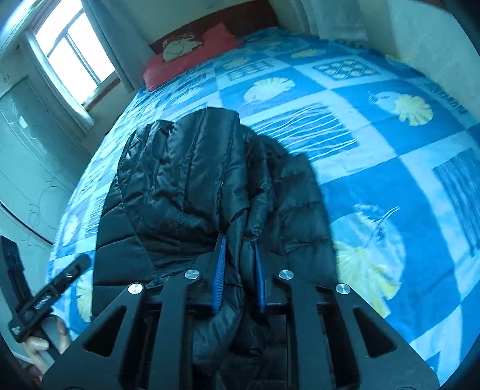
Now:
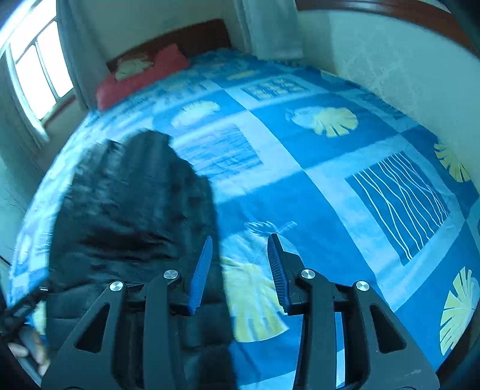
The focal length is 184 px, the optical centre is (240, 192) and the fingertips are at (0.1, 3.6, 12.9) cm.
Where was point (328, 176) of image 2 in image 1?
[419, 164]
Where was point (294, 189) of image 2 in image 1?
[393, 175]
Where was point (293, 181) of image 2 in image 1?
[390, 166]
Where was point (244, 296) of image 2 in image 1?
[353, 281]
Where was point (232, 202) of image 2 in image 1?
[337, 183]
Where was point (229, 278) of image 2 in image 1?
[341, 262]
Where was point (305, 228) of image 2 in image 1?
[406, 214]
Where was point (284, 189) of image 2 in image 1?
[384, 173]
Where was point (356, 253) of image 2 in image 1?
[442, 242]
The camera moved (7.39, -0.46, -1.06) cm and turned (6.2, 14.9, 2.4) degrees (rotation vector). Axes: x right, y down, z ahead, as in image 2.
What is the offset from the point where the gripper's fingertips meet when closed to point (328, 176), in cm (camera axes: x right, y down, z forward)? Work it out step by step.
Same point in image 1: (419, 164)
Lens distortion: too large to triangulate
Estimated depth ≈ 22.9 cm
Right of the camera ≈ 12.0 cm
Down from the camera ≈ -2.2 cm
Offset = (right, down, depth) - fingertips = (12.0, -2.2, 22.9) - (0.1, 3.6, 12.9) = (11.9, -5.8, 10.0) cm
Would closing now pinch that exact spot? no
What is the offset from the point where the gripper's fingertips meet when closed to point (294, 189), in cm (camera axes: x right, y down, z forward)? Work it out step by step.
Same point in image 1: (393, 175)
Lens distortion: too large to triangulate
Estimated depth ≈ 23.0 cm
Right of the camera ≈ 7.0 cm
Down from the camera ≈ -0.4 cm
Offset = (right, down, depth) - fingertips = (7.0, -0.4, 23.0) - (0.1, 3.6, 12.9) = (6.9, -4.0, 10.1) cm
Would closing now pinch that exact spot? no
